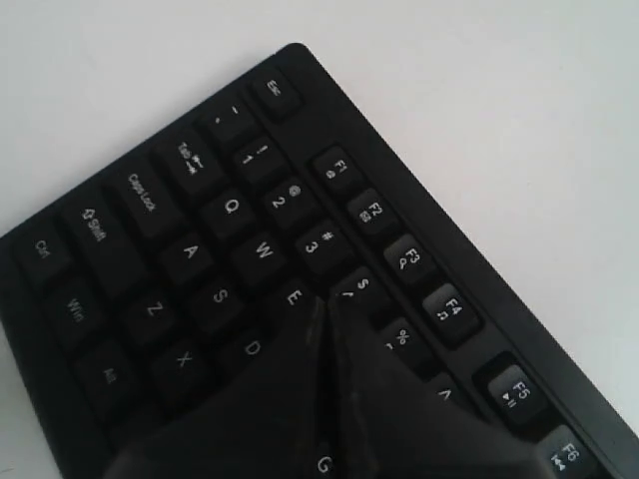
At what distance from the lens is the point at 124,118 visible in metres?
0.199

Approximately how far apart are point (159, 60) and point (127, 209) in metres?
0.073

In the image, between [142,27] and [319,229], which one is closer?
[319,229]

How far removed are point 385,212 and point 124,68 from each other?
5.04 inches

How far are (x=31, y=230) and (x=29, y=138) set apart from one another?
50 millimetres

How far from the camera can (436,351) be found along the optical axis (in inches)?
5.75

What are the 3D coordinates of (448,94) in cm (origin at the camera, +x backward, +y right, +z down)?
(-19.5, 5.1, -5.0)

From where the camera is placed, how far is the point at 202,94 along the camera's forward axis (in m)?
0.199

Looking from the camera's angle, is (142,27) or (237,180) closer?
(237,180)

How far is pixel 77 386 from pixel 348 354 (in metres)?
0.109

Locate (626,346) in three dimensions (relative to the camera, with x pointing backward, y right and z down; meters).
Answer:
(-0.164, 0.102, 0.042)

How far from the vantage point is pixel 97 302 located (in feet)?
0.522

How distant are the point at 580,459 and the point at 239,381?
0.108 metres

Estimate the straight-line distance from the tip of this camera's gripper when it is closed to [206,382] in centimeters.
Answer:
4.8

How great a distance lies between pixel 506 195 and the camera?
0.596 feet

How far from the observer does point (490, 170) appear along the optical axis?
18.5cm

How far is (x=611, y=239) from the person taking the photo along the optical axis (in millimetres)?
175

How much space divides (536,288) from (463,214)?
35 mm

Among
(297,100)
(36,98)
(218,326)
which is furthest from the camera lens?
(36,98)

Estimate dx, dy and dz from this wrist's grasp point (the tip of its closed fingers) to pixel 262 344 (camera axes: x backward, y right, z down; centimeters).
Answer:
(-3.0, -1.9, 0.4)

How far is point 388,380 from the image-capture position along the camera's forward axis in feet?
0.255

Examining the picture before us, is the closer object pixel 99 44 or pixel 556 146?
pixel 556 146

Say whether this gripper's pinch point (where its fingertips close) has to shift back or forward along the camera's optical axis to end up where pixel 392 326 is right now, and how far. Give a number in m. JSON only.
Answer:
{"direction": "forward", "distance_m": 0.028}

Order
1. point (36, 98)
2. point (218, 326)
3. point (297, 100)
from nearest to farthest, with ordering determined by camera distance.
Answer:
point (218, 326), point (297, 100), point (36, 98)

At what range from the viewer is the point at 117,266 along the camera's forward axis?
16.2cm

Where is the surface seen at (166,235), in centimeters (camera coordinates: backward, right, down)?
(-16.3, -5.0, 0.5)

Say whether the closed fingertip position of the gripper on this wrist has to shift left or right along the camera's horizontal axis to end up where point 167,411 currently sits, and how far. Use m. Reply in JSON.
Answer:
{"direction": "left", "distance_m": 0.047}
